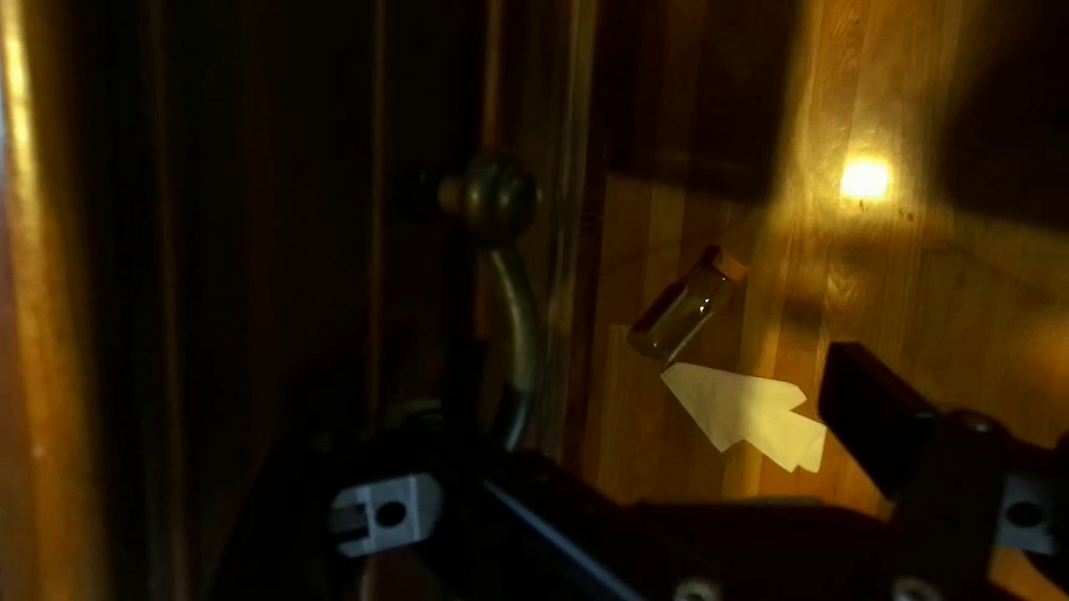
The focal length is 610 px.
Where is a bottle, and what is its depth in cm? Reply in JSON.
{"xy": [696, 297], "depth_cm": 90.4}
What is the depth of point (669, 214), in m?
0.933
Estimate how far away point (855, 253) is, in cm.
82.0
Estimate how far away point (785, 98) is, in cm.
83.5
